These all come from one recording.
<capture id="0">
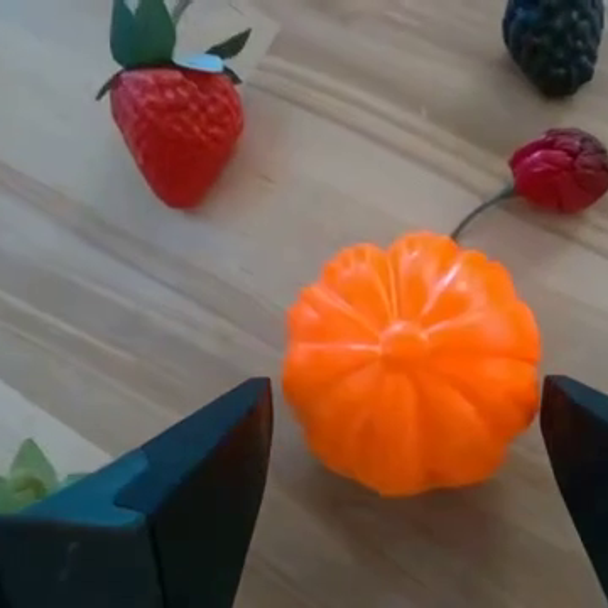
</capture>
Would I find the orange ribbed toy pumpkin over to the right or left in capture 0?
Right.
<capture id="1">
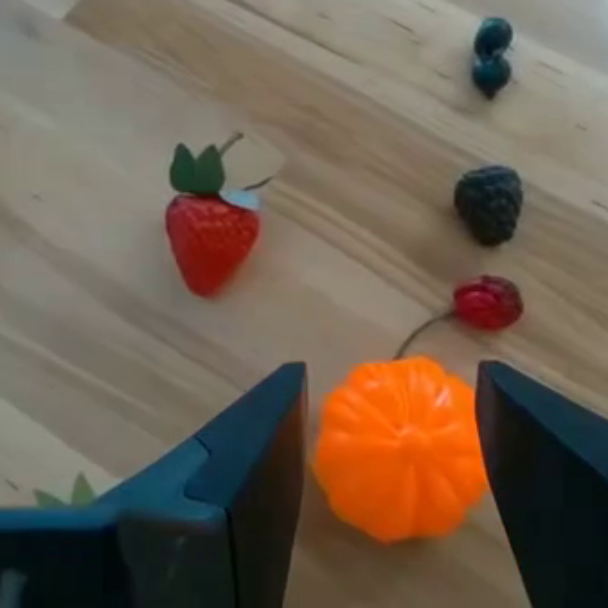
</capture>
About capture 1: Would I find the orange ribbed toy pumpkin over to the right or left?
Right.
